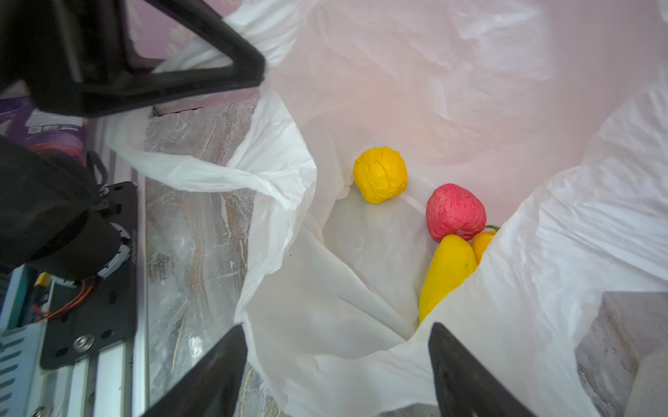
Coming at the red fruit @ 455,212 from the side nearest the gripper: is that from the left or right in the image? Format: JSON
Answer:
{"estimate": "left"}
Would the red fruit @ 455,212 have to move leftward in the picture to reach its centre? Format: JSON
Answer:
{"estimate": "yes"}
